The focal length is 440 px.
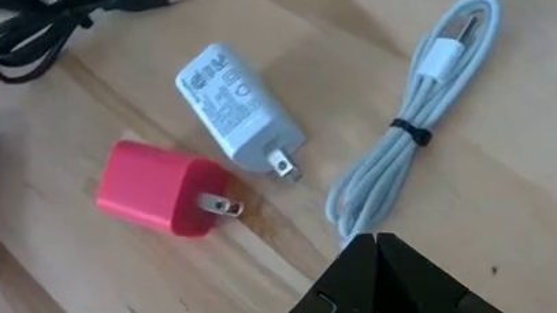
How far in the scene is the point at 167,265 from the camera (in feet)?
0.704

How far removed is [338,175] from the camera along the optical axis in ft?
0.643

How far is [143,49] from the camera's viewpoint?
0.248 m

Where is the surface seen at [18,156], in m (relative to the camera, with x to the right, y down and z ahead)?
(-0.138, 0.001, 0.258)

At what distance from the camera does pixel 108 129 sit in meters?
0.243

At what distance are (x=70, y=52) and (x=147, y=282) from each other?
0.135 meters

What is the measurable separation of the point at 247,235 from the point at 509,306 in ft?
0.380

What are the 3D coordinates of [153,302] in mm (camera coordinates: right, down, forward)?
(-57, 68, 213)

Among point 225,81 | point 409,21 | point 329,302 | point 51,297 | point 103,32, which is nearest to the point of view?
point 329,302

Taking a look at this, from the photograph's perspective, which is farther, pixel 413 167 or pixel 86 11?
pixel 86 11

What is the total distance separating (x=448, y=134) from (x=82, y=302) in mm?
190

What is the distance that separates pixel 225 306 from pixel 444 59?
0.466 ft

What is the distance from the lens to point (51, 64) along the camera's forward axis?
266 mm

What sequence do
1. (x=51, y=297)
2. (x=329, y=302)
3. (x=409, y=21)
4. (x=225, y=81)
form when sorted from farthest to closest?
1. (x=51, y=297)
2. (x=409, y=21)
3. (x=225, y=81)
4. (x=329, y=302)

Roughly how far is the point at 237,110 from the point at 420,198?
84 millimetres

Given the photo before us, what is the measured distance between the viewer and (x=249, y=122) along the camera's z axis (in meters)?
0.172

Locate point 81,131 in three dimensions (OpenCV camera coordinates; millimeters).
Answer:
(-101, -12, 249)

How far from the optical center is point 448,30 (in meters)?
0.181

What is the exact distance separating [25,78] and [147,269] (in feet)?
0.436

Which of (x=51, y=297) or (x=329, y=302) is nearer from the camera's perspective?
(x=329, y=302)

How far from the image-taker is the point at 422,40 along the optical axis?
193mm

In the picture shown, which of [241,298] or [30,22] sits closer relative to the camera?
[241,298]

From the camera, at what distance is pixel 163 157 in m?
0.189
